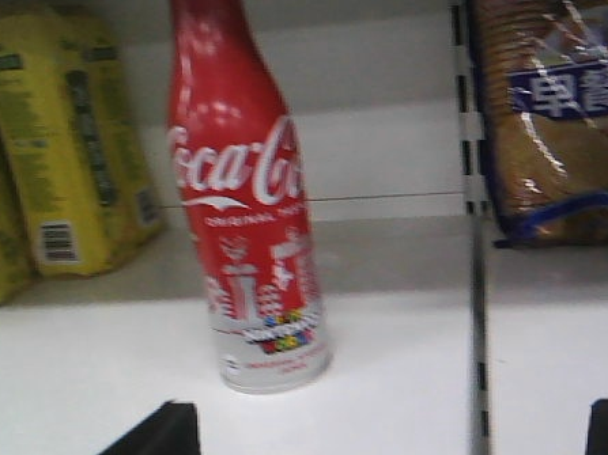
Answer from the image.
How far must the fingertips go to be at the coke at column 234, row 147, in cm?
17.3 cm
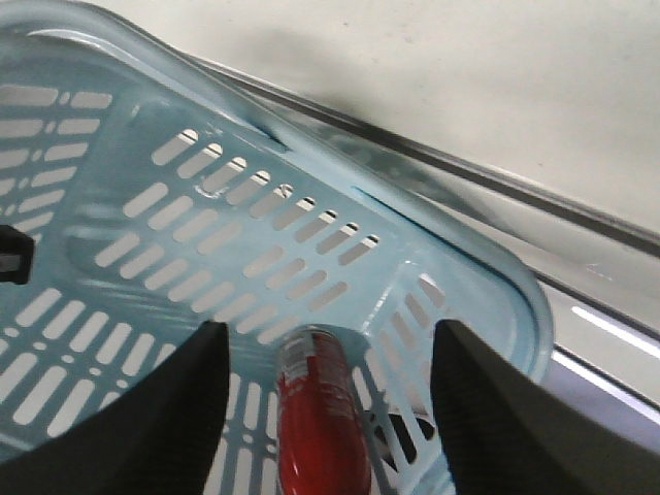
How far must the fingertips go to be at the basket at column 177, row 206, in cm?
26.5 cm
